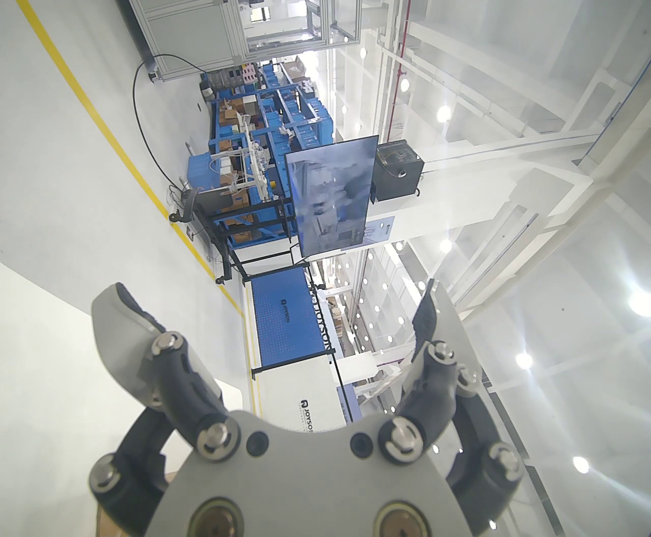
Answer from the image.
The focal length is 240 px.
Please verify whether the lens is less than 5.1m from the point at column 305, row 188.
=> yes
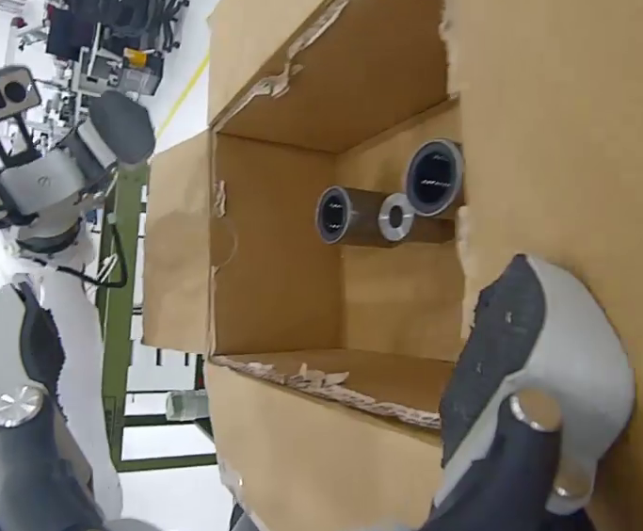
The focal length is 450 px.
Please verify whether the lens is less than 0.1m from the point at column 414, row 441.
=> no
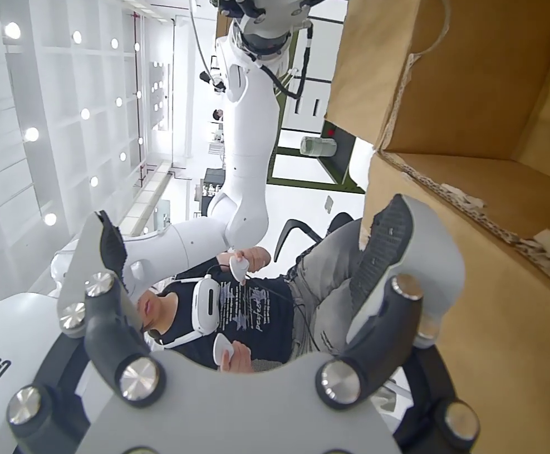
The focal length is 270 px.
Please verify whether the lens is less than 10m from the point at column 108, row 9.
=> yes
